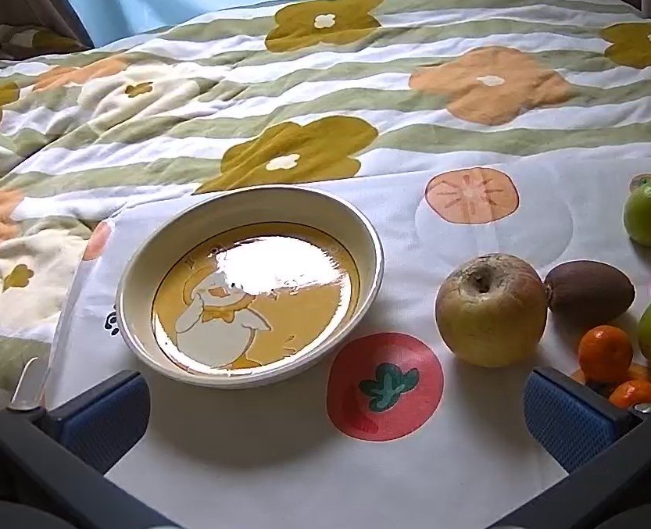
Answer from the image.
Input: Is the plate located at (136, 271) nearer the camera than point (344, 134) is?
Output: Yes.
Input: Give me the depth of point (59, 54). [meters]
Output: 1.394 meters.
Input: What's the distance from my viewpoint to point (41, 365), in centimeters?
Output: 38.9 centimeters.
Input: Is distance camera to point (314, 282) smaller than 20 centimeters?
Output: No.
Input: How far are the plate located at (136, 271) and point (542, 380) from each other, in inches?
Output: 14.5 inches.
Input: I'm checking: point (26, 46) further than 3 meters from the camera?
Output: No.
